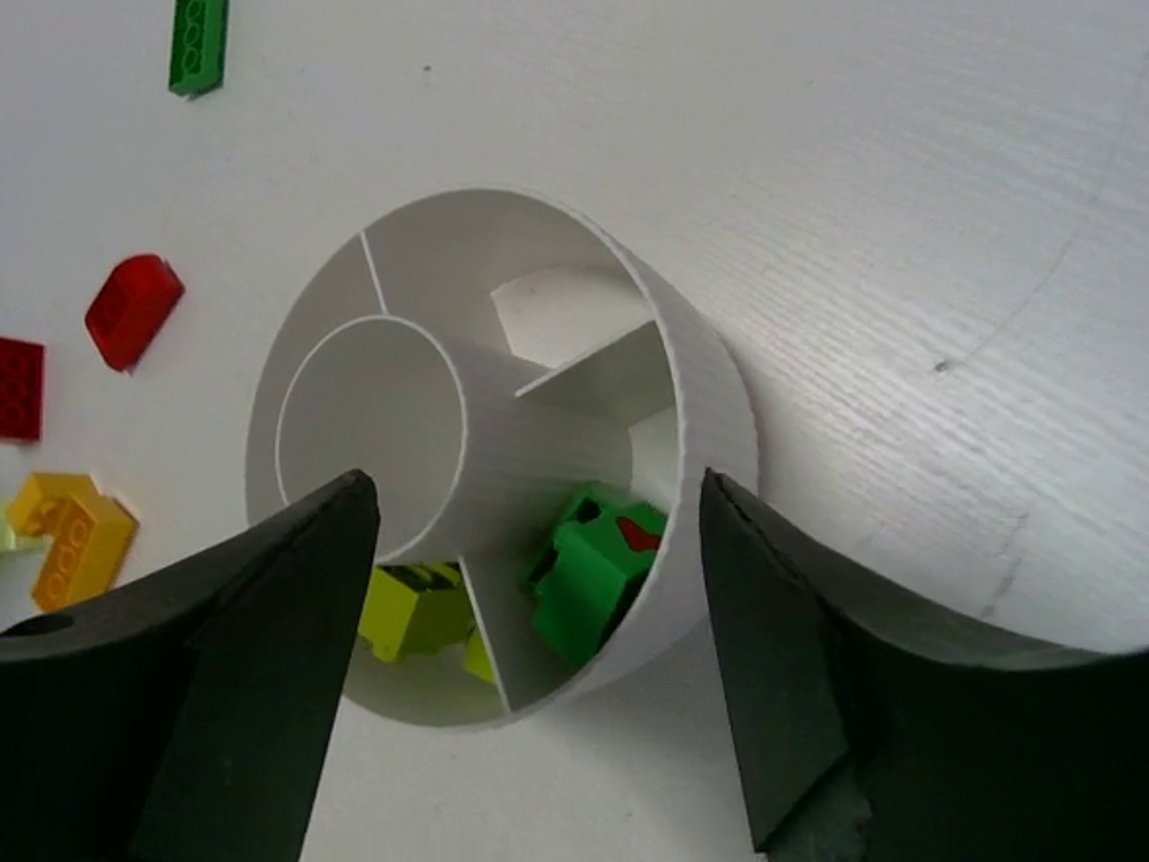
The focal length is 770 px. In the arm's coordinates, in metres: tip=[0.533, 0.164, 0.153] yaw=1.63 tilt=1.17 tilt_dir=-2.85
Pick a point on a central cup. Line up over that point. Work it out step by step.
Central cup: pixel (476, 466)
Where the gripper would land: (646, 512)
Gap right in the picture: about -0.027 m
Gap up in the picture: about 0.008 m
Picture right, in the arm's axes = (cos(yaw), sin(yaw)) = (cos(1.63), sin(1.63)) = (-0.059, 0.998)
Picture up, in the arm's axes = (-sin(yaw), cos(yaw)) = (-0.998, -0.059)
Move = gap right * picture right + gap up * picture up = -0.027 * (-0.059, 0.998) + 0.008 * (-0.998, -0.059) = (-0.006, -0.027) m
New position = tip + move = (0.533, 0.164) + (-0.006, -0.027) = (0.527, 0.137) m
Length of the move = sqrt((-0.006)^2 + (-0.027)^2) = 0.028 m
Lined up before moving (within 0.02 m)? 0.028 >= 0.02, so no
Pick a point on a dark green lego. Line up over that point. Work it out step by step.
Dark green lego: pixel (201, 24)
Where the gripper would land: (646, 512)
Gap right in the picture: about -0.298 m
Gap up in the picture: about 0.295 m
Picture right, in the arm's axes = (cos(yaw), sin(yaw)) = (cos(1.63), sin(1.63)) = (-0.059, 0.998)
Picture up, in the arm's axes = (-sin(yaw), cos(yaw)) = (-0.998, -0.059)
Move = gap right * picture right + gap up * picture up = -0.298 * (-0.059, 0.998) + 0.295 * (-0.998, -0.059) = (-0.277, -0.315) m
New position = tip + move = (0.533, 0.164) + (-0.277, -0.315) = (0.256, -0.151) m
Length of the move = sqrt((-0.277)^2 + (-0.315)^2) = 0.419 m
Lined up before moving (within 0.02 m)? 0.419 >= 0.02, so no
